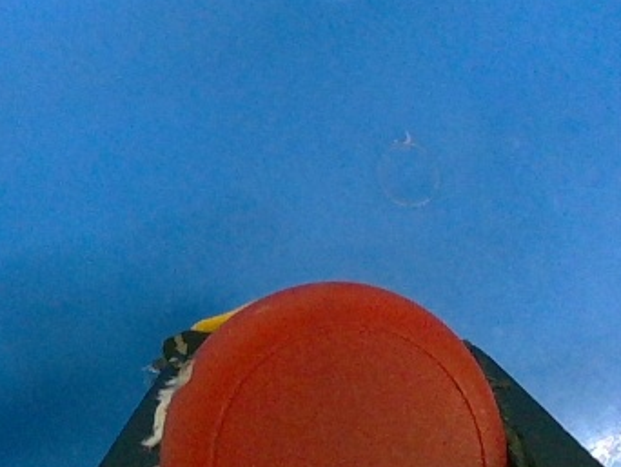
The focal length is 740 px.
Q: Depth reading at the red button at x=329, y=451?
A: Around 7.6 cm
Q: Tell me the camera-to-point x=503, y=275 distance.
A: Around 17.9 cm
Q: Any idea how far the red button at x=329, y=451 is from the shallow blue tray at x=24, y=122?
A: Around 11.2 cm
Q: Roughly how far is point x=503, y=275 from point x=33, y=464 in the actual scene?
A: Around 11.3 cm
